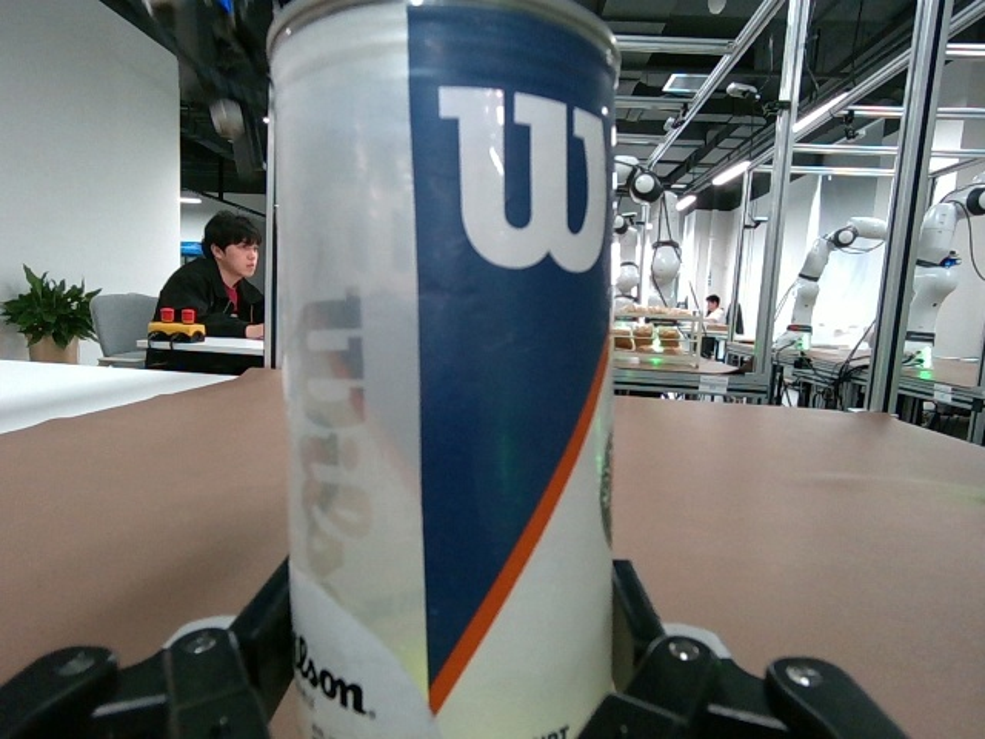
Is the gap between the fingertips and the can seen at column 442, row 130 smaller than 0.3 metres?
yes
